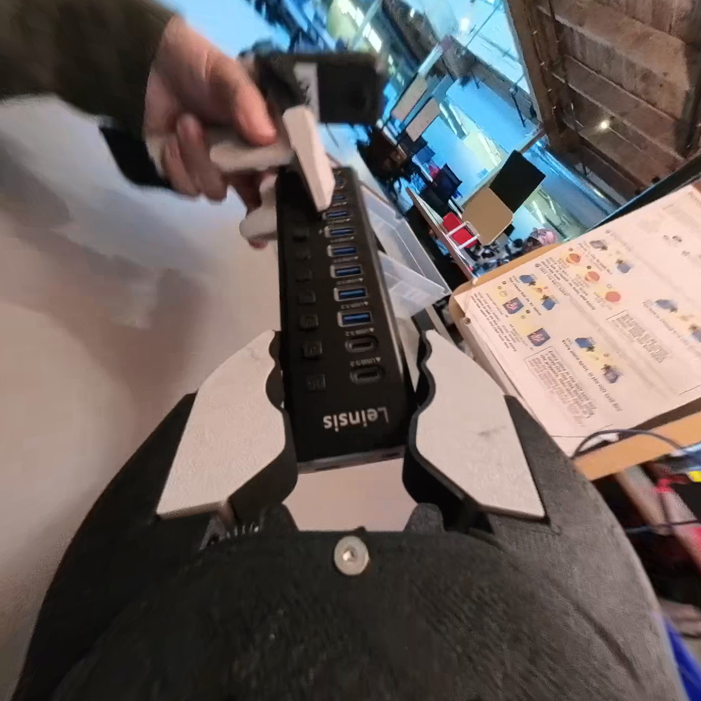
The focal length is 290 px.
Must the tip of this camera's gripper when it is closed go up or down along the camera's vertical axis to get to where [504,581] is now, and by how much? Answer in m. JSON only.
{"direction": "down", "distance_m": 0.045}

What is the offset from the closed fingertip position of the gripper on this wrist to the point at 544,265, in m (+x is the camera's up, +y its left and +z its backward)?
(0.134, -0.324, -0.348)

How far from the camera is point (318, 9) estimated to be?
4.294 m

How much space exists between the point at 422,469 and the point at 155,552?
56 mm

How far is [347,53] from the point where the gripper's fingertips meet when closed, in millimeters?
220

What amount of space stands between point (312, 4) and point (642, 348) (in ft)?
20.683

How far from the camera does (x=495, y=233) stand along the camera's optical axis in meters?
1.851

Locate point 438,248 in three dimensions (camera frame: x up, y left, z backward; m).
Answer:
(0.749, -0.645, -2.150)

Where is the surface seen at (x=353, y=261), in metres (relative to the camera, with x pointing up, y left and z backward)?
(0.043, -0.001, -0.142)

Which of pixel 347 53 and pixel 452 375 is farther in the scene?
pixel 347 53

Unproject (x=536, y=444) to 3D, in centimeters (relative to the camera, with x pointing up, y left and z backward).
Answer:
(-2.4, -4.7, -7.5)

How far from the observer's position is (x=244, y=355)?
0.106 m

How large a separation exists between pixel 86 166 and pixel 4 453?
26.1cm

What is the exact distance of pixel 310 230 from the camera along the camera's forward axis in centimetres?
15.3

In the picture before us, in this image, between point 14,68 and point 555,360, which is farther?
point 555,360

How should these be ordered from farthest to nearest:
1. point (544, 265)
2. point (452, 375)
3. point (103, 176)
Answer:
point (544, 265)
point (103, 176)
point (452, 375)

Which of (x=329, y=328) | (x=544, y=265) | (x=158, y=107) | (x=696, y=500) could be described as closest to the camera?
(x=329, y=328)

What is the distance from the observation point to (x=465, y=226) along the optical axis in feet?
6.784

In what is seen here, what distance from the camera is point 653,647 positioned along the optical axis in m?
0.044

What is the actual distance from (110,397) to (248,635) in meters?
0.194

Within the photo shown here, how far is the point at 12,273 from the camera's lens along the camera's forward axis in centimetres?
18.3

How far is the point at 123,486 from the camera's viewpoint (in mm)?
64

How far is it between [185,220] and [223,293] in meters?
0.100

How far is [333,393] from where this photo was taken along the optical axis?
11.2cm

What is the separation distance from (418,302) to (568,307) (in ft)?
0.760

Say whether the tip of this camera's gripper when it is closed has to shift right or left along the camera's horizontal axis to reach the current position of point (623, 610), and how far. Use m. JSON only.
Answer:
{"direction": "right", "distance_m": 0.044}

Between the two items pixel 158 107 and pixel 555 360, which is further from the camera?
pixel 555 360
